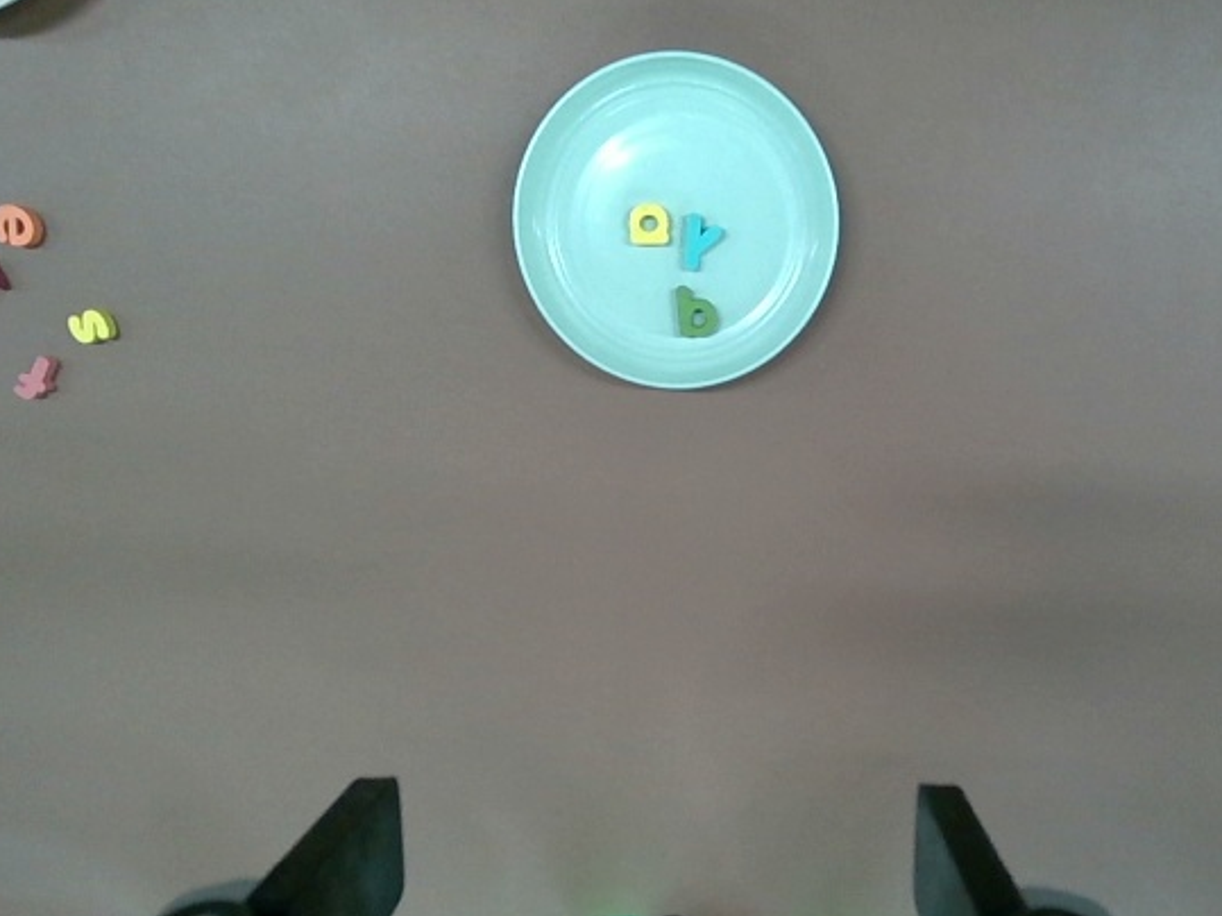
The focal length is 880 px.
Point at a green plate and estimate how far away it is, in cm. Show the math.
Pixel: (681, 134)
Endpoints: (558, 103), (792, 337)
Span in the image = √((792 - 558)² + (337 - 103)²) = 331 px
Physical span ≈ 19.8 cm
Distance from the camera = focal length · physical span / span in the image = 880 · 19.8 / 331 = 52.6 cm
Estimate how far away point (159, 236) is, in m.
0.560
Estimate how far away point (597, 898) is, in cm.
69.7
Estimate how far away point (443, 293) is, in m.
0.571
